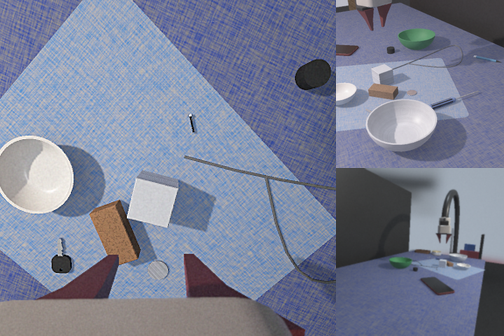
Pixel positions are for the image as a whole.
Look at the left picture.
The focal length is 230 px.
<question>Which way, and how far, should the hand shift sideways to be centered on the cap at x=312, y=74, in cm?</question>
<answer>Maybe 14.8 centimetres right.</answer>
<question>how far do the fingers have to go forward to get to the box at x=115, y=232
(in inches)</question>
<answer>About 5.0 inches.</answer>
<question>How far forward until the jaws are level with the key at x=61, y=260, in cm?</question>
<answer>14.5 centimetres more.</answer>
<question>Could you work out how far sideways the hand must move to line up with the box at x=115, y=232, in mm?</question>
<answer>Looks like 50 millimetres left.</answer>
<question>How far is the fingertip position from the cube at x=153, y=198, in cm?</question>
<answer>Around 10.5 centimetres to the cube at x=153, y=198.</answer>
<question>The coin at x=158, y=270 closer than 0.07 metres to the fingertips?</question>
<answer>No</answer>
